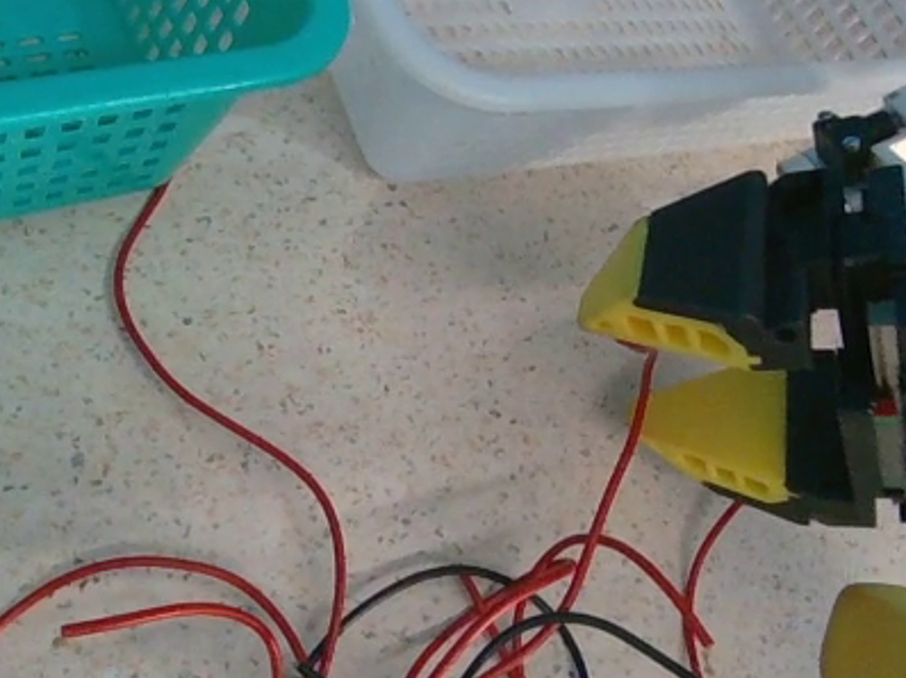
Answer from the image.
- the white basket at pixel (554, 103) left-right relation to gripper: Right.
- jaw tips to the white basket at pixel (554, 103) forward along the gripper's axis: 212 mm.
